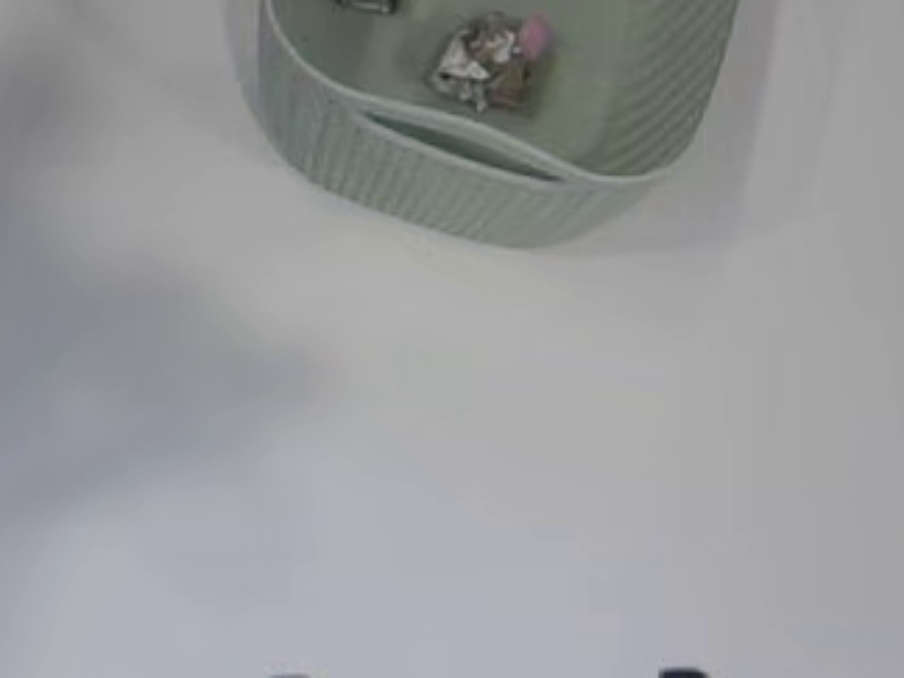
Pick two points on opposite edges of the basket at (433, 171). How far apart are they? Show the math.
Real size ≈ 18.4 cm
Edges: (232, 29), (732, 29)
Size in pixels = 732 - 232 = 500 px
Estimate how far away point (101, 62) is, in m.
0.493
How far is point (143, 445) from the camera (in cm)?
45.8
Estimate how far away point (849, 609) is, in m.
0.509
